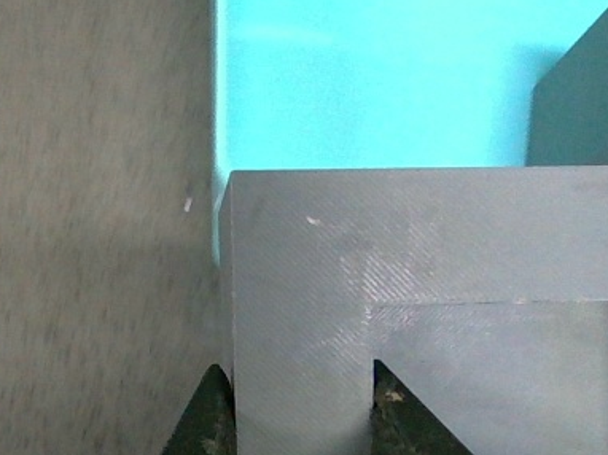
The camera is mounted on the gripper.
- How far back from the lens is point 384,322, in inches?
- Around 4.1 inches
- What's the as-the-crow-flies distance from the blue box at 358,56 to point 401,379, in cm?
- Around 30.7 centimetres
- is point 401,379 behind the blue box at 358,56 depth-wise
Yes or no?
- No
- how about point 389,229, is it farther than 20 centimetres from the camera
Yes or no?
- No
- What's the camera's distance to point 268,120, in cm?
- Around 35.0 centimetres
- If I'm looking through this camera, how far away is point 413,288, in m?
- Around 0.093 metres
